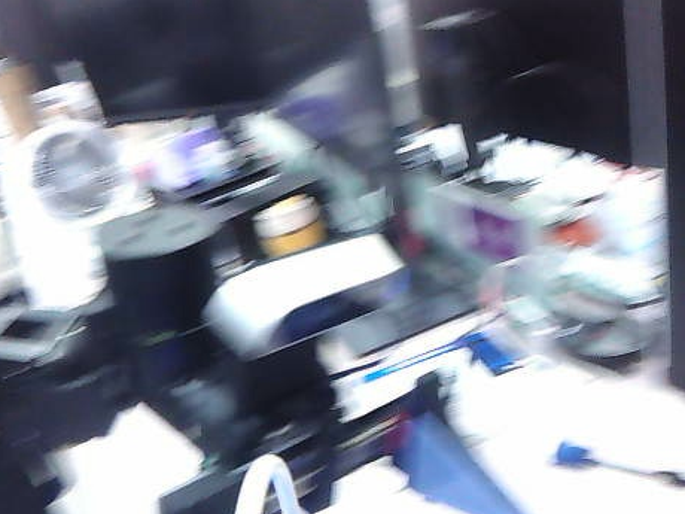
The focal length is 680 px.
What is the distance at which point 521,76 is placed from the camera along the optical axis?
0.901 meters

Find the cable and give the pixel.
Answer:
(256, 487)

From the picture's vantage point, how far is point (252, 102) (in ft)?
4.150

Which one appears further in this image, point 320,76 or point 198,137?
point 198,137

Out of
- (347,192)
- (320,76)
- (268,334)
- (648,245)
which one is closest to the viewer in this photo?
(268,334)

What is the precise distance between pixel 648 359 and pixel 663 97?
0.464m

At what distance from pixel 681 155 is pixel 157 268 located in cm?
30.1

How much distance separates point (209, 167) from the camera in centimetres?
138.2

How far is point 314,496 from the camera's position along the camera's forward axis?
285mm

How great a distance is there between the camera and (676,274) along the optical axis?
0.437 metres

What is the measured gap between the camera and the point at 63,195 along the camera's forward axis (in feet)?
4.552

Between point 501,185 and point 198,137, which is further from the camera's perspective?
point 198,137

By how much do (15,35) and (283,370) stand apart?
125.33 inches

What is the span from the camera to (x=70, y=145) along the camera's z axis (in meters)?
1.360

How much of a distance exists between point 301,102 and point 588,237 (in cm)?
48.7

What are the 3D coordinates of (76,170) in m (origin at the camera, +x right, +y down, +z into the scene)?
(-0.546, -0.177, 1.378)

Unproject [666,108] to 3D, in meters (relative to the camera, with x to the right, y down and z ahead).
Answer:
(0.183, -0.084, 0.396)

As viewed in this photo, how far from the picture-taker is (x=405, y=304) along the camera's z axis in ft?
3.314
